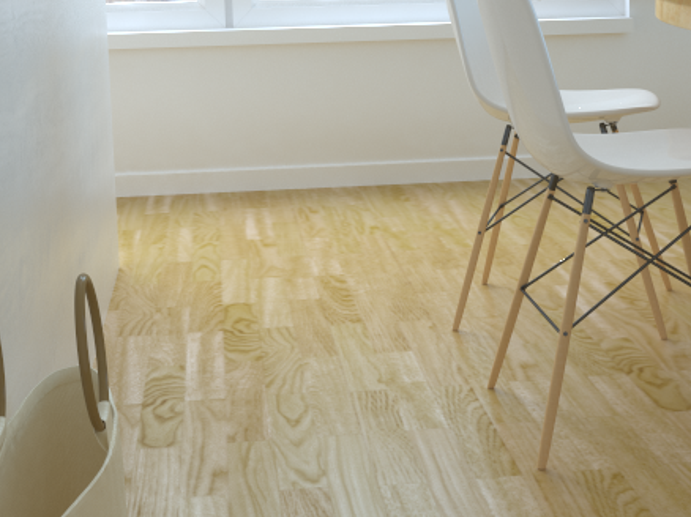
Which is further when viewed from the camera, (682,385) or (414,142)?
(414,142)

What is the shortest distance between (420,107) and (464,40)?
6.02ft

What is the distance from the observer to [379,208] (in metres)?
4.34

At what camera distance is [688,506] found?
2.08 metres

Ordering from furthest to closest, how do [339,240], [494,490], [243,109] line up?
[243,109]
[339,240]
[494,490]

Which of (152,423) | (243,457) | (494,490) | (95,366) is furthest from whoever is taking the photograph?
(95,366)

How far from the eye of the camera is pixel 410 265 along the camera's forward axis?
142 inches

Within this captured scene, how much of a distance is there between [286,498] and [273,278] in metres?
1.39

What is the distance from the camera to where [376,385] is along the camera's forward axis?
8.78 ft

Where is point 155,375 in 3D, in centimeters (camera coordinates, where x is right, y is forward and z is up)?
(-37, 278, -23)

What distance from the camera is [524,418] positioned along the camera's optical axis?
97.2 inches

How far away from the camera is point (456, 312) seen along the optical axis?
301 cm

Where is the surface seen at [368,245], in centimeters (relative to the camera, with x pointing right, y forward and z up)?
(6, 385, 4)

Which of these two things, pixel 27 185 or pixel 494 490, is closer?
pixel 27 185

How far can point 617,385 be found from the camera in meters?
2.62

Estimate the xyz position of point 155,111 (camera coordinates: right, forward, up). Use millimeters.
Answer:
(-629, 4627, 490)

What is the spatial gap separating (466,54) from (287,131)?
1871 mm

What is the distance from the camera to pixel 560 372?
88.1 inches

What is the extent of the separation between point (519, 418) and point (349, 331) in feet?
2.12

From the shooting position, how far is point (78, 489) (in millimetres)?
1793

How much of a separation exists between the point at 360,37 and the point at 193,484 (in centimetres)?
261

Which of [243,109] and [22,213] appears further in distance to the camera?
[243,109]

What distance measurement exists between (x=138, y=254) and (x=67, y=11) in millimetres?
1319
